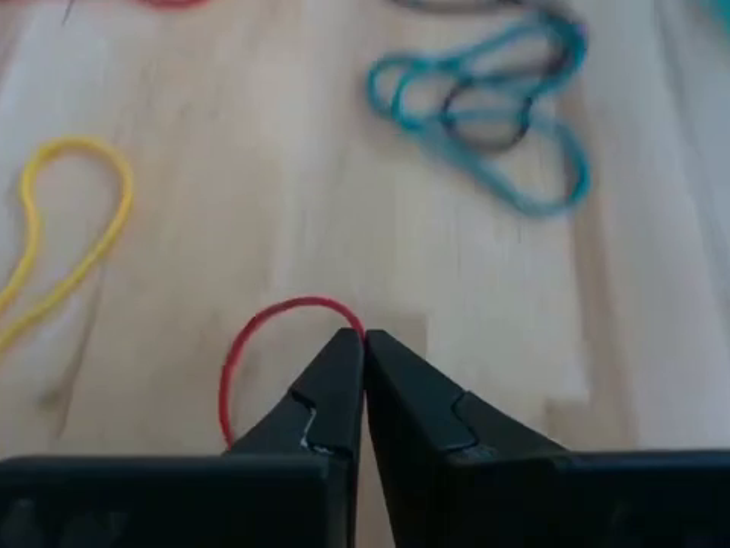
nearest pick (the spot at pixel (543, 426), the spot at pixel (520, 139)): spot at pixel (543, 426)
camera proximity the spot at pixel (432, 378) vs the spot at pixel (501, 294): spot at pixel (432, 378)
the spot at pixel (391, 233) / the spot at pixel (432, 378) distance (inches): 2.7
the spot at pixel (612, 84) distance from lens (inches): 6.9
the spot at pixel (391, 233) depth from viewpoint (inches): 5.6
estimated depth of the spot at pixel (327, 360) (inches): 3.5
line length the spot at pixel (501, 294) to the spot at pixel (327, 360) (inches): 2.7
